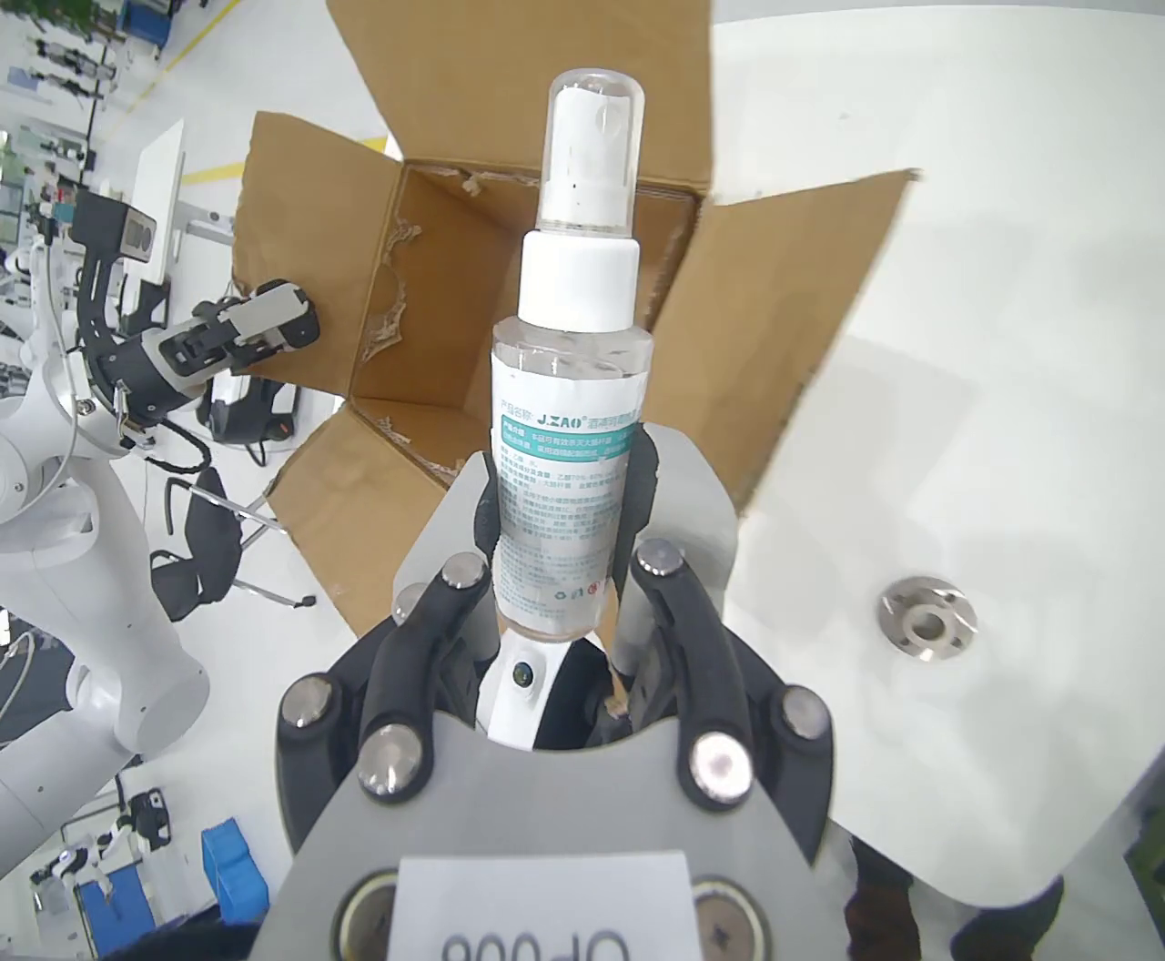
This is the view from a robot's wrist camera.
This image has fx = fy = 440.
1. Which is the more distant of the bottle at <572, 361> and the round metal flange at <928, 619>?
the round metal flange
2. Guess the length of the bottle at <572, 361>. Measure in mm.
145 millimetres
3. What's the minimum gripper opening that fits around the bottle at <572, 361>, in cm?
3.7 centimetres
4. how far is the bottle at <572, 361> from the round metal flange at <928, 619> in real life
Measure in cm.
32.4 centimetres
